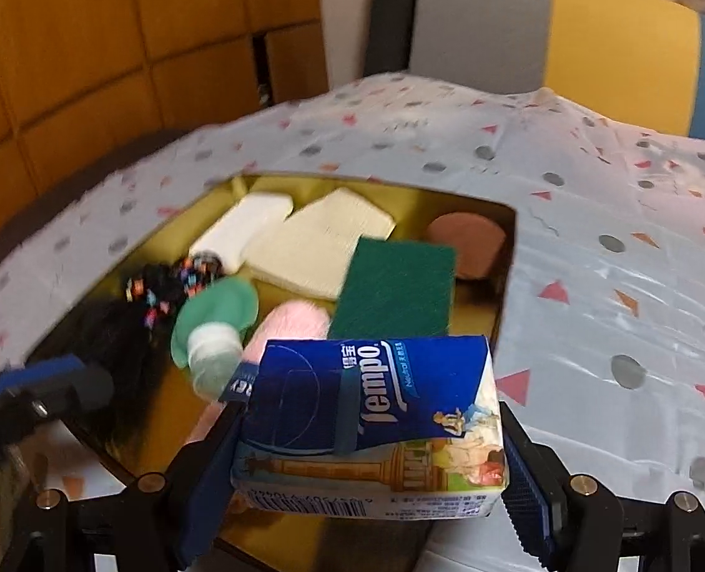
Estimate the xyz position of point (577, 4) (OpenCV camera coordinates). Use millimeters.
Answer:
(511, -669, 595)

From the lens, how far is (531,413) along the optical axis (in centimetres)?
19.9

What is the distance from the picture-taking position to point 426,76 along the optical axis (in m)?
0.923

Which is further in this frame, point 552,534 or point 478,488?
point 478,488

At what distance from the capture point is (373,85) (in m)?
0.797

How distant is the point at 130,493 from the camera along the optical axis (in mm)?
66

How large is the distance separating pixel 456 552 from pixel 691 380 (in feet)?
0.718

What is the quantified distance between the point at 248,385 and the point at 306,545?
8.5 centimetres

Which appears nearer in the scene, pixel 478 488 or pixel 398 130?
pixel 478 488

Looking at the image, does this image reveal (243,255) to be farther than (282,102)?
No

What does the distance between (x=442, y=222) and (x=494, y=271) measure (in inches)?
2.12

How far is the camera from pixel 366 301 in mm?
227

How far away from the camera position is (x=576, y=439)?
0.182m

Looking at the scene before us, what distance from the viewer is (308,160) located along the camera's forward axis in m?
0.486

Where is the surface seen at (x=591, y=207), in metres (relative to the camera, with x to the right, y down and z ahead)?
(0.272, -0.093, 0.373)

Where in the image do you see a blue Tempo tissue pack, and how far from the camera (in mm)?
(376,416), 95 mm

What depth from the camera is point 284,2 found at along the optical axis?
1.055 meters

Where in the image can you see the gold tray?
(369, 190)

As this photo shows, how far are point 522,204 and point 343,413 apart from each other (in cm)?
35.2
